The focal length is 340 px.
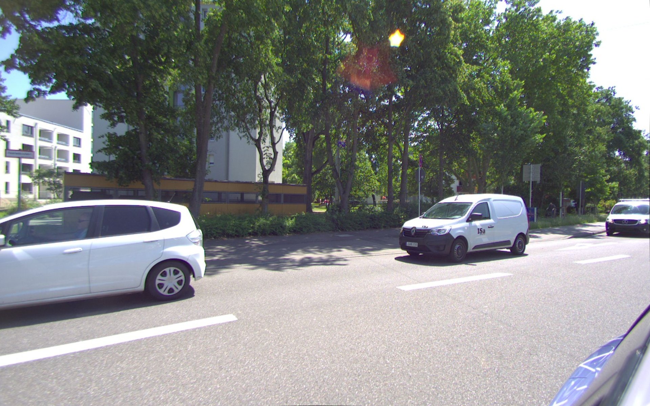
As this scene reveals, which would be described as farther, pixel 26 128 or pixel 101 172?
pixel 26 128

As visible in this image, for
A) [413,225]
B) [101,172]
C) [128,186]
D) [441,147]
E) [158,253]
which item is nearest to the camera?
[158,253]

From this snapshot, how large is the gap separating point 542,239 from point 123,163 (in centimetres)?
1663

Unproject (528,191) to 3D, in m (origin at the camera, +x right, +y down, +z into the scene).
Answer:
(18.31, -0.67, 29.53)

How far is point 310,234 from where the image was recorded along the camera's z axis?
13.6 meters

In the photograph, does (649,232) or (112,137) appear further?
(649,232)

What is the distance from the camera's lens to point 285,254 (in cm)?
928

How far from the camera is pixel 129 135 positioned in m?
11.6

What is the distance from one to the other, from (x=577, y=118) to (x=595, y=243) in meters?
24.7

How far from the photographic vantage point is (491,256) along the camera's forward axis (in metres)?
9.45

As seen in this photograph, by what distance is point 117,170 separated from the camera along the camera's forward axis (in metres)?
11.5

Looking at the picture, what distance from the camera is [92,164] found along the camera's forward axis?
35.7 ft

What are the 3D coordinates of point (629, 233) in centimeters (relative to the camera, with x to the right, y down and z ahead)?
(1625, 175, 1768)

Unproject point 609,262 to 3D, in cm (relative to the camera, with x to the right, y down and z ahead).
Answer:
(730, 155, 849)

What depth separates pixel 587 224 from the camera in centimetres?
2230

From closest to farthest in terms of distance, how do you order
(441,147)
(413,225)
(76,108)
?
(413,225)
(76,108)
(441,147)

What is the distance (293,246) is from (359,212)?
8.17 m

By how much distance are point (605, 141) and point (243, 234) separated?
42.0m

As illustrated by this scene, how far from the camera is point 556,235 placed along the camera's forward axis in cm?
1555

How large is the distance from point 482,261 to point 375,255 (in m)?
2.77

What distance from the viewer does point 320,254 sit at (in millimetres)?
9465

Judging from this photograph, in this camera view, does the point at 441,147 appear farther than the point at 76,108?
Yes

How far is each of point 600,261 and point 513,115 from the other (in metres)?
11.7
